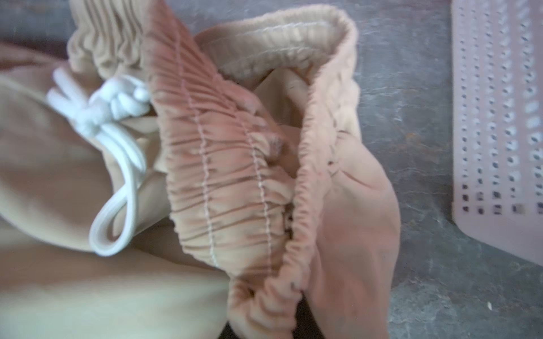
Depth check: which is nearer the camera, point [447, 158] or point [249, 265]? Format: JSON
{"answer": "point [249, 265]"}
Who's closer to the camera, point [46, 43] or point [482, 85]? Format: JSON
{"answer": "point [46, 43]"}
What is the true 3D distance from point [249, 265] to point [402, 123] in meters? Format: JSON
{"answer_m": 0.208}
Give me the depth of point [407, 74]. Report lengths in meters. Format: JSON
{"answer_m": 0.213}
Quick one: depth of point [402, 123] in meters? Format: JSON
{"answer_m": 0.201}
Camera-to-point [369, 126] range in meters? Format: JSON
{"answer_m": 0.197}
